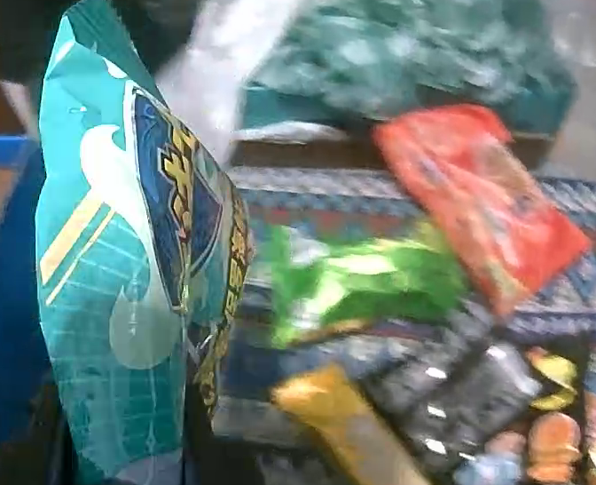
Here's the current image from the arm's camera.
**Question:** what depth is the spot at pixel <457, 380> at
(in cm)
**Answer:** 28.8 cm.

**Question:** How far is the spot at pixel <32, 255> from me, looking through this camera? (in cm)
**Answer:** 30.4 cm.

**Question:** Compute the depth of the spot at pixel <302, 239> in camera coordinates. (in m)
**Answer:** 0.330 m.

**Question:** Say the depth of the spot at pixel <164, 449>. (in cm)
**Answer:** 9.1 cm.

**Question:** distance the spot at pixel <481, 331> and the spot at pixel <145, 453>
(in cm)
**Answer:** 23.5 cm.

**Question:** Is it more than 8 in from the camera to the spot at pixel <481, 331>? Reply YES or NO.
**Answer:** YES.

